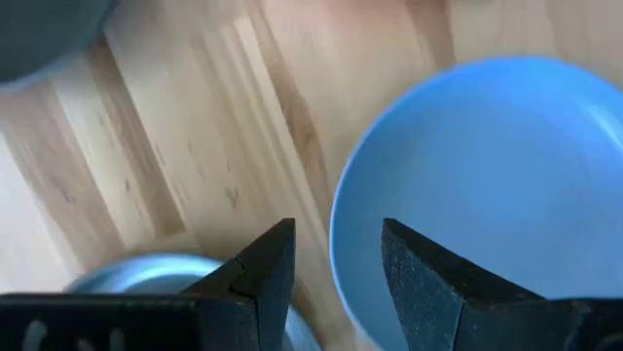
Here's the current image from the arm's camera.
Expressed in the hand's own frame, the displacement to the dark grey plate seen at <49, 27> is 16.4 centimeters left, 7.5 centimeters up and 10.3 centimeters forward.
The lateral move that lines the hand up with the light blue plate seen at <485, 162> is 10.3 centimeters right.
